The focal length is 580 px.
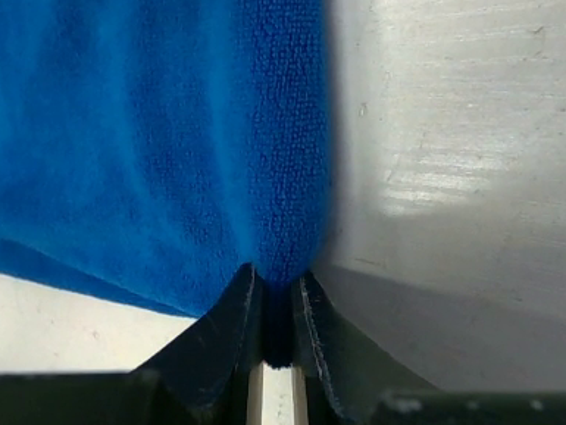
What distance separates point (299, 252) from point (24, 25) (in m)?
0.13

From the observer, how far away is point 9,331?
1.063 ft

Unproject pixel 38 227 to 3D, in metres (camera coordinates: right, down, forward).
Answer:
(-0.093, 0.006, 0.221)

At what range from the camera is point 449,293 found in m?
0.12

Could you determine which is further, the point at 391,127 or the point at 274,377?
the point at 274,377

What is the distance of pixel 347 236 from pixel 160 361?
0.07 m

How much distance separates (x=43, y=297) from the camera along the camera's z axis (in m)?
0.28

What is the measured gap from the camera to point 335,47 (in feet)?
0.43

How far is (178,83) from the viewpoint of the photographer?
15.3 centimetres

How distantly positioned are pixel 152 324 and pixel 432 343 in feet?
0.38

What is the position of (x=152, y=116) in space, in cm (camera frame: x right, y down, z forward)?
(-3.7, -2.7, 16.2)

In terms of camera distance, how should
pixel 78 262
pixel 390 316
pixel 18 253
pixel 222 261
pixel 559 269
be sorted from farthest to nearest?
pixel 18 253 → pixel 78 262 → pixel 222 261 → pixel 390 316 → pixel 559 269

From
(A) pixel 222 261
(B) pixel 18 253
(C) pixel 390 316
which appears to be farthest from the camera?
(B) pixel 18 253

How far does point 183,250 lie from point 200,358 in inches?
3.30

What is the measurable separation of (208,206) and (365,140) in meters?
0.05

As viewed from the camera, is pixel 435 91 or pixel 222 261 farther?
pixel 222 261

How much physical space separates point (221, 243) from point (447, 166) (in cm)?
6.5

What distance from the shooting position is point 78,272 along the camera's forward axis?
0.721ft

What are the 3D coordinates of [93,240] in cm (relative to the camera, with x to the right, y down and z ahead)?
(-6.5, 1.0, 19.8)

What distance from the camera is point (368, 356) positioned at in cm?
8.7

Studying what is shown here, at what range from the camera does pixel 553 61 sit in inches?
3.92

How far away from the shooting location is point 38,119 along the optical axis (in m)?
0.21

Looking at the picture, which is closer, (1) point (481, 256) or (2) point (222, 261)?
(1) point (481, 256)
